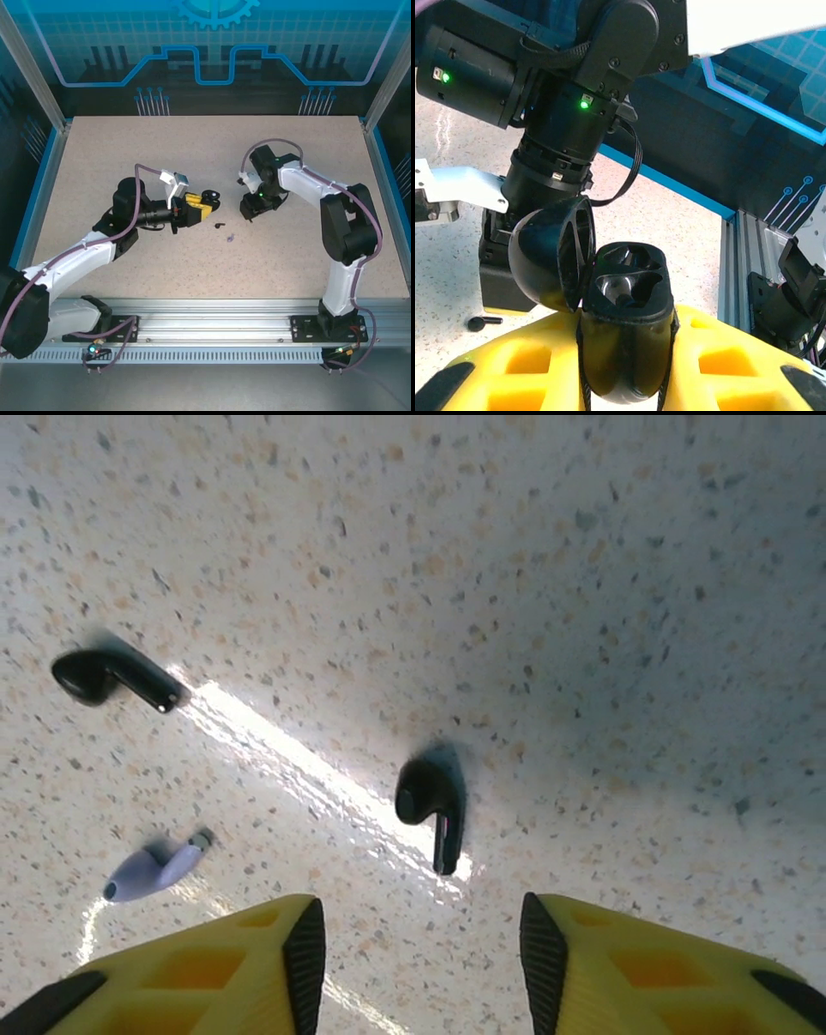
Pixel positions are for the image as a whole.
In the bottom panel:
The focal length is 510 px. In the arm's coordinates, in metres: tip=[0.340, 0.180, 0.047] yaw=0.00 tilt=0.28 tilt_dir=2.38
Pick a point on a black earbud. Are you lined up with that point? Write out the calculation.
Black earbud: pixel (433, 796)
Spot straight below the gripper: (449, 833)
Gap right in the image ≈ -0.003 m
Gap up in the image ≈ 0.011 m
Image right, in the arm's axes = (cos(yaw), sin(yaw)) = (cos(0.00), sin(0.00)) = (1.000, 0.000)
Image up, in the arm's axes = (-sin(yaw), cos(yaw)) = (0.000, 1.000)
Move = gap right × image right + gap up × image up = -0.003 × (1.000, 0.000) + 0.011 × (0.000, 1.000) = (-0.003, 0.011) m
Goal = tip + move = (0.340, 0.180) + (-0.003, 0.011) = (0.337, 0.191) m
Length of the move = √((-0.003)² + 0.011²) = 0.011 m
Lined up (within 0.02 m)? 0.011 < 0.02, so yes
